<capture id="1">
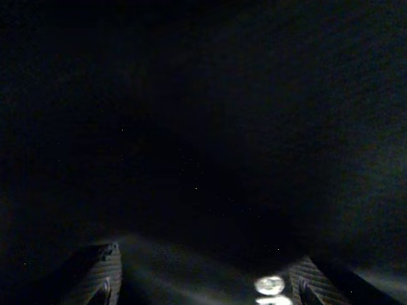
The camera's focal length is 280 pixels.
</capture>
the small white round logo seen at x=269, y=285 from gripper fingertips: 0.033 metres.
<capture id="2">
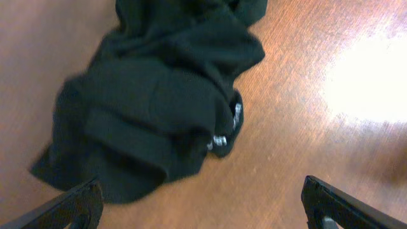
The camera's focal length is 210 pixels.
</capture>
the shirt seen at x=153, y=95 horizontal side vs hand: Left.
